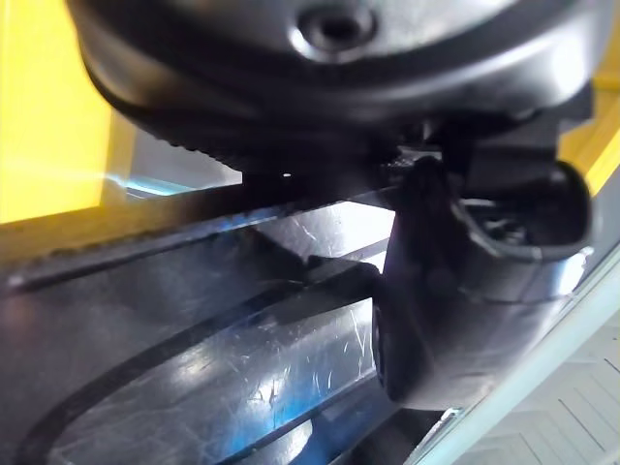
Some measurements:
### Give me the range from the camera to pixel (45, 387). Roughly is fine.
7 centimetres.

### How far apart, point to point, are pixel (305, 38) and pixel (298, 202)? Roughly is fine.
They're about 5 centimetres apart.

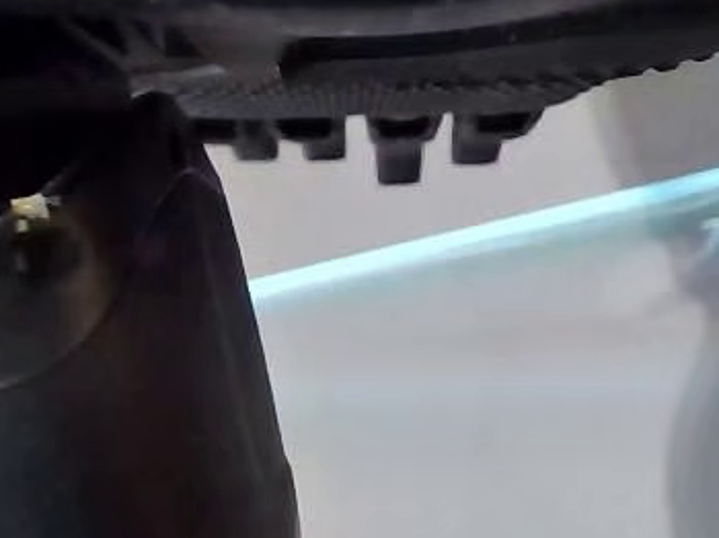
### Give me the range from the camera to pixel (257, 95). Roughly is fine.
8 centimetres.

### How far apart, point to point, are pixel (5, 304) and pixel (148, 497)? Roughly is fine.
They're about 3 centimetres apart.

